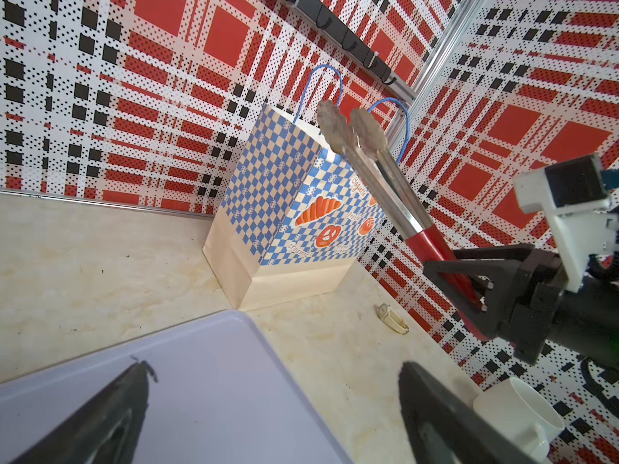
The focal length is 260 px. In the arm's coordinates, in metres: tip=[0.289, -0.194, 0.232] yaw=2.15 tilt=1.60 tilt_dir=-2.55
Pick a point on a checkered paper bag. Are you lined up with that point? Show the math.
Checkered paper bag: at (298, 216)
Going straight down, the gripper lands: below the image
Gap right in the image ≈ 0.055 m
Gap up in the image ≈ 0.266 m
Image right, in the arm's axes = (cos(yaw), sin(yaw)) = (cos(2.15), sin(2.15)) = (-0.547, 0.837)
Image up, in the arm's axes = (-sin(yaw), cos(yaw)) = (-0.837, -0.547)
Move = gap right × image right + gap up × image up = 0.055 × (-0.547, 0.837) + 0.266 × (-0.837, -0.547) = (-0.253, -0.099) m
Goal = tip + move = (0.289, -0.194) + (-0.253, -0.099) = (0.036, -0.293) m
Length of the move = √((-0.253)² + (-0.099)²) = 0.272 m
Lined up (within 0.02 m)? 0.272 ≥ 0.02, so no
